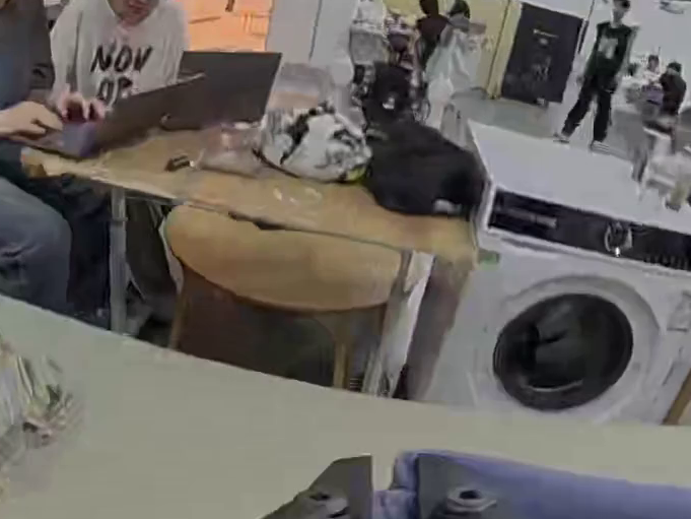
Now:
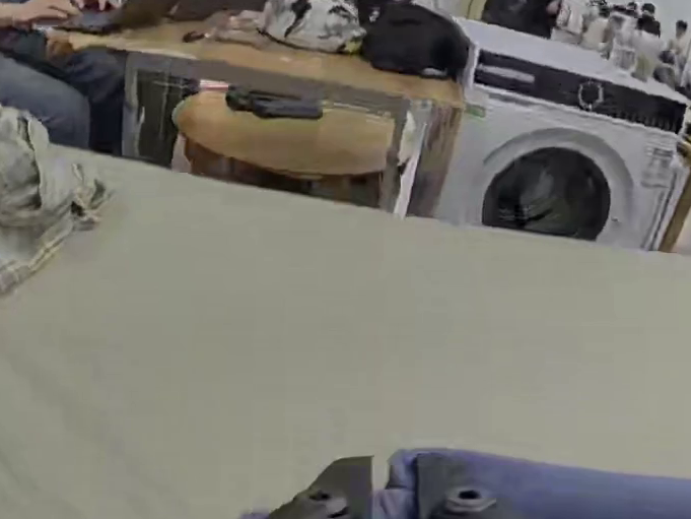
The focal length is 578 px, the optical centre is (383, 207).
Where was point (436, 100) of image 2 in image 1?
[444, 249]
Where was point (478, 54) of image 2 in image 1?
[495, 193]
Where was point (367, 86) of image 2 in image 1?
[368, 231]
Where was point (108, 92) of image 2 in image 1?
[93, 206]
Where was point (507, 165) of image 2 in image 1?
[522, 311]
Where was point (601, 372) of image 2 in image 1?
out of view
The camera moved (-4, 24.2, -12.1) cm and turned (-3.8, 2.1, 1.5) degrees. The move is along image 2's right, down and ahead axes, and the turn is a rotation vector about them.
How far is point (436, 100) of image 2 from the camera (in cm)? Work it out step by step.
In image 1: (444, 249)
Lens distortion: small
Corrected for the turn = (444, 249) rotated by (3.8, -2.1, -1.5) degrees = (423, 209)
Disparity in y = 209 - 100 = 109 px
Pixels from centre = 209 - 207 = 2 px
Depth = (focal length * move down - pixels from centre * move ahead) / disparity = (578 * 24.2 - 2 * (-12.1)) / 109 = (13987.6 - (-24.2)) / 109 = 14011.8 / 109 = 128.5 cm
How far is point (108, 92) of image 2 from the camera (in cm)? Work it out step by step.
In image 1: (93, 206)
Lens distortion: too large to triangulate
Depth by eye ≈ 148.9 cm
